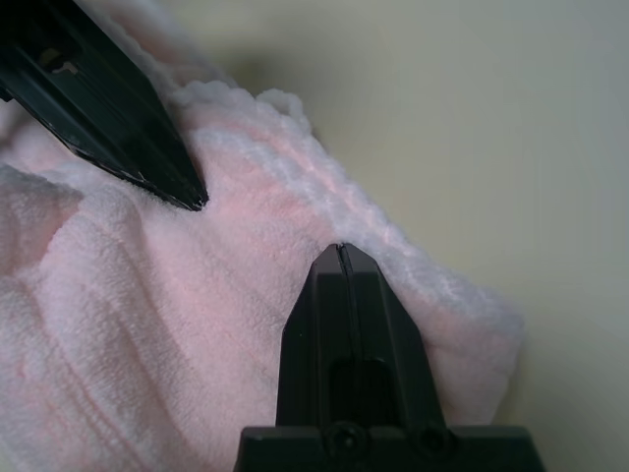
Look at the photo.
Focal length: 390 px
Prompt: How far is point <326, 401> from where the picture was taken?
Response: 7.8 centimetres

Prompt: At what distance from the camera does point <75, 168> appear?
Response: 15.0 centimetres

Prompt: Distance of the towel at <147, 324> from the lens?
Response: 12.9 centimetres

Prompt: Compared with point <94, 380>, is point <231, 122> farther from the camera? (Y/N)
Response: Y

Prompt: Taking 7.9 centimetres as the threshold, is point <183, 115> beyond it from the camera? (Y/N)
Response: Y

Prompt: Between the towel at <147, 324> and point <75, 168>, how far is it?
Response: 7.0 centimetres

